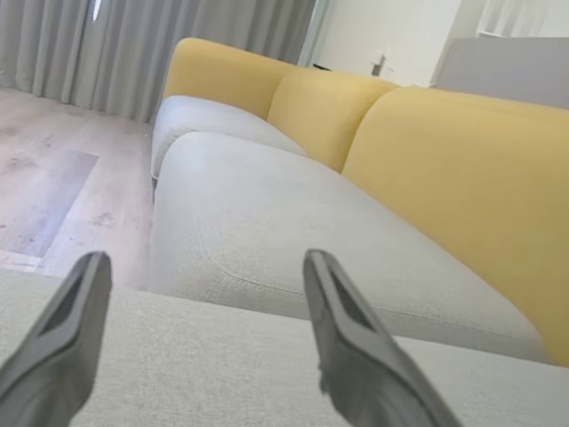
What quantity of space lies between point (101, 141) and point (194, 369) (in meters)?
2.419

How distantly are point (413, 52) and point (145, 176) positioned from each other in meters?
1.246

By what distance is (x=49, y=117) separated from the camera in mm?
2726

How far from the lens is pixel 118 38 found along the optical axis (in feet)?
10.812

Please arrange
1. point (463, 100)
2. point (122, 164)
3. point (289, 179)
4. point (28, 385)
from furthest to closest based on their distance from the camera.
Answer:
point (122, 164)
point (463, 100)
point (289, 179)
point (28, 385)

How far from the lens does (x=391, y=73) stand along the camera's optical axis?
227.2 centimetres

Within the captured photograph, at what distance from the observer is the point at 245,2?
3.441 meters

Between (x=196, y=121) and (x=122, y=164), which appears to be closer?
(x=196, y=121)

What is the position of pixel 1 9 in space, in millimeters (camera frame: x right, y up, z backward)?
(-1875, 1373, -3046)

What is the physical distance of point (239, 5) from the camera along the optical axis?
11.269 feet

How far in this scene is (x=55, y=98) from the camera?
3.295m

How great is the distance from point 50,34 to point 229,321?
341.1 cm

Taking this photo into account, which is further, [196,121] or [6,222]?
[196,121]

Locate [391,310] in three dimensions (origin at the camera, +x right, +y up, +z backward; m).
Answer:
(0.143, -0.134, -0.705)

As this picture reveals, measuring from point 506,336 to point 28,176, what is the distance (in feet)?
5.204

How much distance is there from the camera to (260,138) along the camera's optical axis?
1847mm

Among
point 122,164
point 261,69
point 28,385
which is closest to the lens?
point 28,385

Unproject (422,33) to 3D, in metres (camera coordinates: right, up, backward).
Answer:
(0.543, 0.723, -2.105)

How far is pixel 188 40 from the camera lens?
2.756 m

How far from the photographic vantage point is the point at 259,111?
9.208 feet

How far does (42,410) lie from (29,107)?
322.1cm

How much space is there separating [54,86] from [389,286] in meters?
3.239

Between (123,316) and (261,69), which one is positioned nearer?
(123,316)
